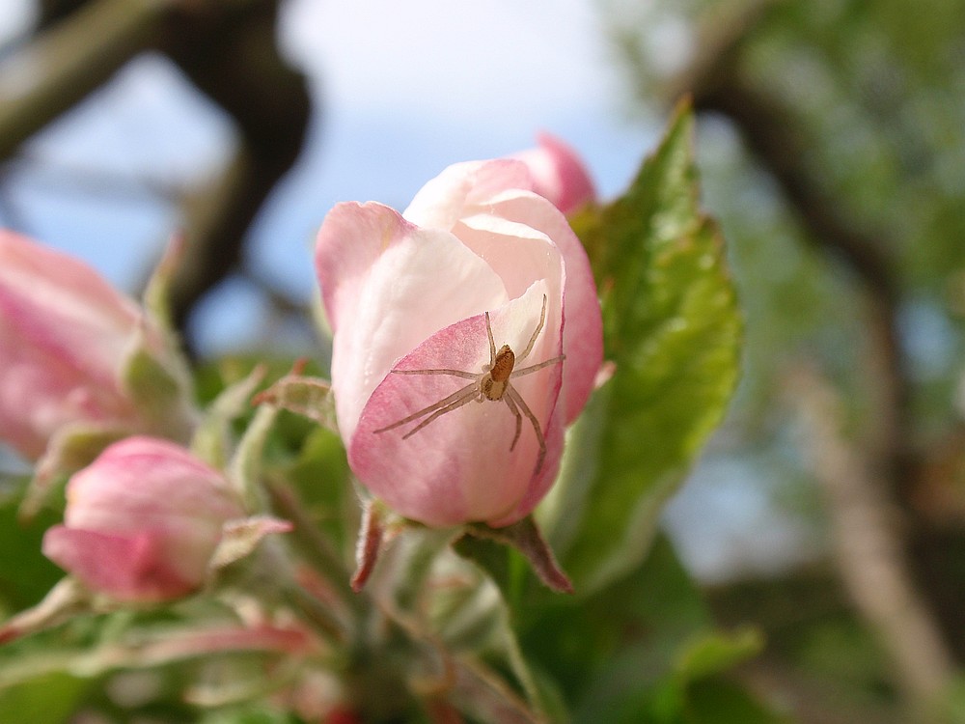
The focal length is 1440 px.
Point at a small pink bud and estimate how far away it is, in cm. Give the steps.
Location: (454, 339)
Edges: (457, 524), (460, 165)
Span in pixels = sqrt((460 - 457)**2 + (524 - 165)**2) = 359 px
True span ~ 1.7 cm
Depth = focal length * true span / span in pixels = 1440 * 1.7 / 359 = 6.8 cm
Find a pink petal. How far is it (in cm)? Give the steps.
Location: (462, 434)
Edges: (399, 512), (543, 286)
Span in pixels = sqrt((543 - 399)**2 + (512 - 286)**2) = 268 px
True span ~ 1.3 cm
Depth = focal length * true span / span in pixels = 1440 * 1.3 / 268 = 7.0 cm
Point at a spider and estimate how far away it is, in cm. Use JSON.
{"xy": [487, 387], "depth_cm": 6.7}
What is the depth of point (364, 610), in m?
0.088
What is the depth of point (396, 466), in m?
0.069
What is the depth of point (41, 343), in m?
0.087
